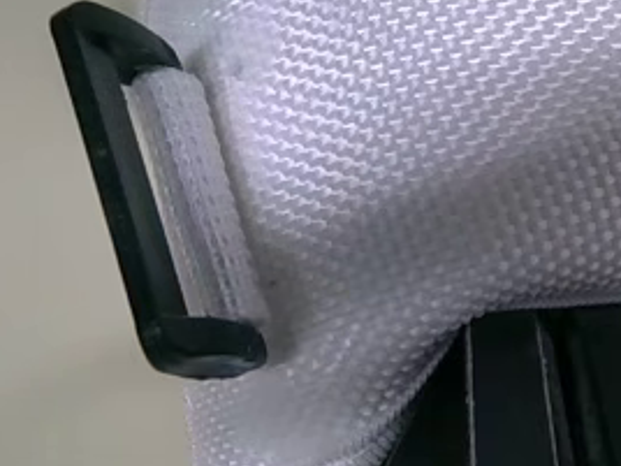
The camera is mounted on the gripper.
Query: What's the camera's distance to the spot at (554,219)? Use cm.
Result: Maybe 7.8 cm.
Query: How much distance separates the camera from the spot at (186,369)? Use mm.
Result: Roughly 69 mm from the viewpoint.
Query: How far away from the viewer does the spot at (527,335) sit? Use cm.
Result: 7.5 cm, roughly.
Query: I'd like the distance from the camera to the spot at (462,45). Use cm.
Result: The camera is 8.0 cm from the spot at (462,45).
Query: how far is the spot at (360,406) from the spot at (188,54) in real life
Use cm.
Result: They're about 3.8 cm apart.
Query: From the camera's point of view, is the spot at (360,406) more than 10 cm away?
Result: No.
